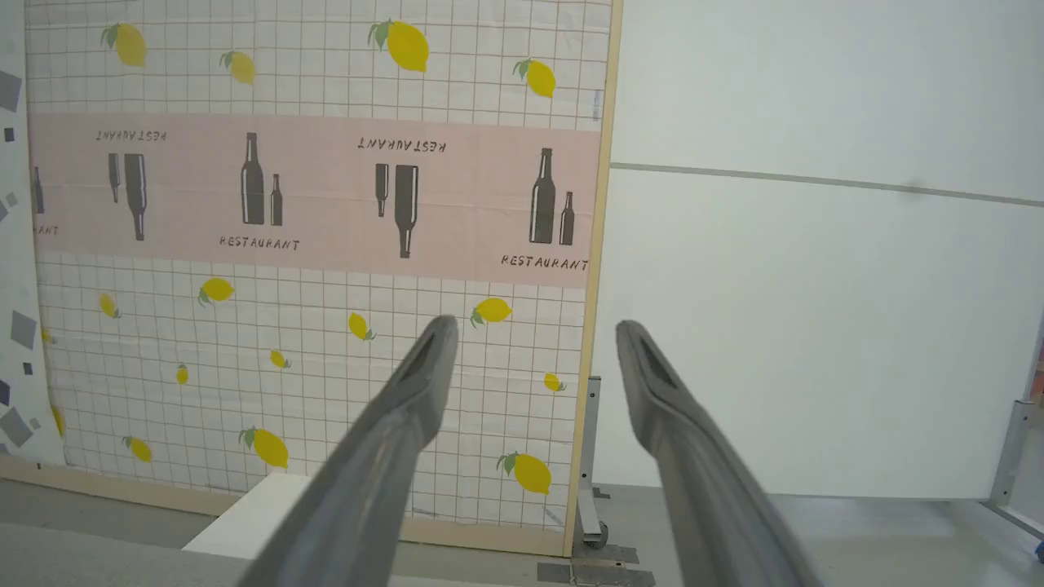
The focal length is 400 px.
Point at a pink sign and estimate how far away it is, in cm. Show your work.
Position in the image: (349, 194)
Endpoints: (305, 267), (315, 118)
Size in the image = √((315 - 305)² + (267 - 118)²) = 149 px
True size ≈ 30.0 cm
Distance = focal length × true size / size in the image = 400 × 30.0 / 149 = 80.5 cm
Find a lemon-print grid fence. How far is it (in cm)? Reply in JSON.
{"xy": [117, 357], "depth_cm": 88.5}
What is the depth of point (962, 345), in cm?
96.5
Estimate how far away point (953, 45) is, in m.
0.880
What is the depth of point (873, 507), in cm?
109.4
